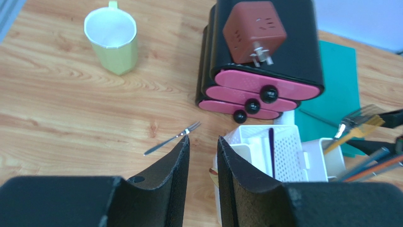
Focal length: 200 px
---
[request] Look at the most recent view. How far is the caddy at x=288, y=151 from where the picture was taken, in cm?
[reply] approx. 38.2 centimeters
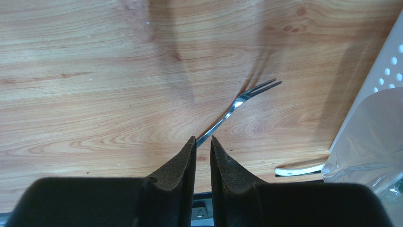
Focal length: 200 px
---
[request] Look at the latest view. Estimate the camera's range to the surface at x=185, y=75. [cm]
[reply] approx. 14.5 centimeters
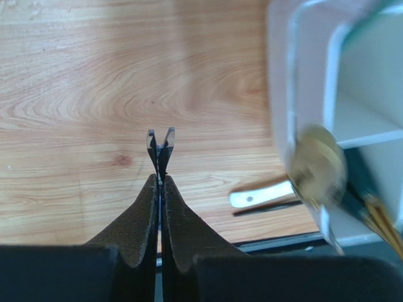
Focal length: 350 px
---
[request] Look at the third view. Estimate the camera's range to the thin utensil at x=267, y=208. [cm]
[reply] approx. 36.9 centimeters
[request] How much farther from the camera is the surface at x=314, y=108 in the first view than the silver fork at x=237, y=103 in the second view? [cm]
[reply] 34.4 centimeters
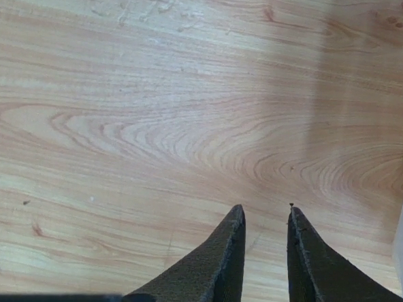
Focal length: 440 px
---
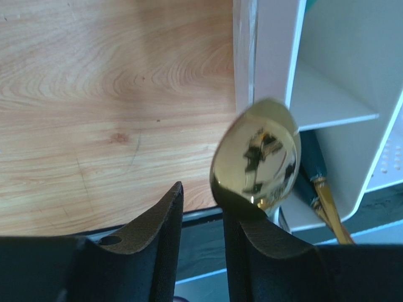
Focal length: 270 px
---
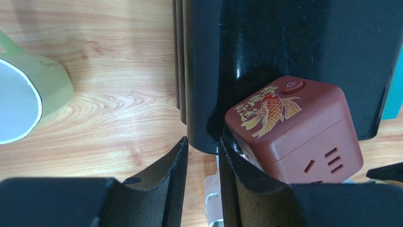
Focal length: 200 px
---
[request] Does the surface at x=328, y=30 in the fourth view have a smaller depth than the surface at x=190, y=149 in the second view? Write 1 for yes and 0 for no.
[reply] 0
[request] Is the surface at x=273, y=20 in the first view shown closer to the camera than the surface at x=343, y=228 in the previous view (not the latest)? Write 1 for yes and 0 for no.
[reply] 0
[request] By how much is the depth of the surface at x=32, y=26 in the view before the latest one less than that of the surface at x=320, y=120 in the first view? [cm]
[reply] 33.4 centimeters
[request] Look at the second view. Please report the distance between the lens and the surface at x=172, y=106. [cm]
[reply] approx. 16.8 centimeters
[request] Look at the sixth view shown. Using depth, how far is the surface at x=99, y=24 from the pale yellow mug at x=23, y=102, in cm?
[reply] approx. 14.2 centimeters
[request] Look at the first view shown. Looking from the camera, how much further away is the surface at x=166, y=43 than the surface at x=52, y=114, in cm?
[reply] approx. 11.0 centimeters
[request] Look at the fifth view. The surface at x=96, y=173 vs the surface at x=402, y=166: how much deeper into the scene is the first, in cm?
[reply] approx. 4.7 centimeters
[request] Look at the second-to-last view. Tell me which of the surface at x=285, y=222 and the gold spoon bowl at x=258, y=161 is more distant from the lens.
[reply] the surface at x=285, y=222
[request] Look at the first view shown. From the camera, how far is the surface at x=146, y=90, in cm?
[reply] approx. 44.3 centimeters
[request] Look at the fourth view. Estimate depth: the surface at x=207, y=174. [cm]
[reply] approx. 29.0 centimeters
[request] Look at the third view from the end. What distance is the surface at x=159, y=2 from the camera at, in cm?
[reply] approx. 25.7 centimeters
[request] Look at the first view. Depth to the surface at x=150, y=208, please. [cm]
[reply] approx. 5.0 centimeters
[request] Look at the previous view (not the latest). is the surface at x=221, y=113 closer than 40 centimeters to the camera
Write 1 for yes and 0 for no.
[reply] 1
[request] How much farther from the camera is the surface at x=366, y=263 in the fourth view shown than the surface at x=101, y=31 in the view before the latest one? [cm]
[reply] 11.2 centimeters
